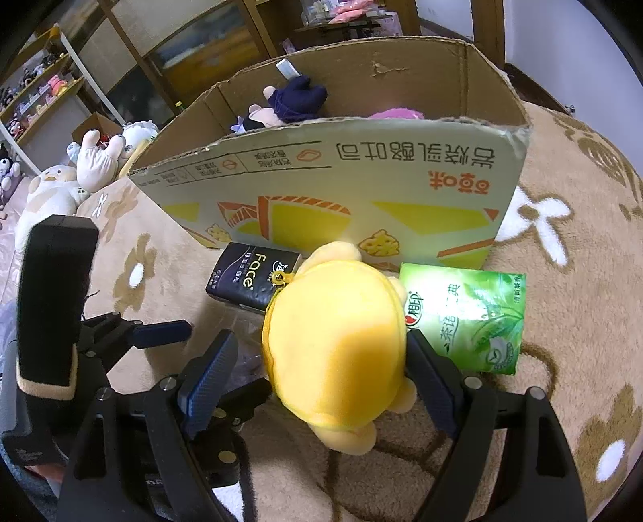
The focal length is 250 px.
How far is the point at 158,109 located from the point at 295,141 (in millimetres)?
1872

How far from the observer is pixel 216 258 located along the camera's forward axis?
21.8 centimetres

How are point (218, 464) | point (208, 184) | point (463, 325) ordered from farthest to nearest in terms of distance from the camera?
point (208, 184) > point (463, 325) > point (218, 464)

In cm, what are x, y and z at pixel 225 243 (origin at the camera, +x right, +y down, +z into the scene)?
(-8.2, -2.0, 20.3)

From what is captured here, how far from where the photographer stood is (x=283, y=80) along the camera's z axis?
18.1 centimetres

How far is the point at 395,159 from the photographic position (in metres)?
0.079

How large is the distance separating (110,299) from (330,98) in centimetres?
37.2

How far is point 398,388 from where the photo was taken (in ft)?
0.324

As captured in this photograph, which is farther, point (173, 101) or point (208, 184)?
point (173, 101)

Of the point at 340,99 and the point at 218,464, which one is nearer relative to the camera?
the point at 218,464

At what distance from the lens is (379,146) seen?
75 millimetres

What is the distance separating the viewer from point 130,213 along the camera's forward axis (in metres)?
0.349

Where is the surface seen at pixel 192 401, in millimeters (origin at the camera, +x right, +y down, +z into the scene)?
(-42, 44, 65)

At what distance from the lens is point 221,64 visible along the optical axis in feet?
3.052

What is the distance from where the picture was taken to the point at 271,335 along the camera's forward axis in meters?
0.124

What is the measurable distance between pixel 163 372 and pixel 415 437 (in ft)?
0.686

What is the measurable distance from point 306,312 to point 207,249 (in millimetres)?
159

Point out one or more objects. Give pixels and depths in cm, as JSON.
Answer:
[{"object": "yellow round plush", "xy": [334, 345], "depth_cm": 10.1}, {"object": "green tissue pack", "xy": [466, 317], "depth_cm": 10.3}, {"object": "cardboard box", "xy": [334, 193], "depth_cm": 10.6}]
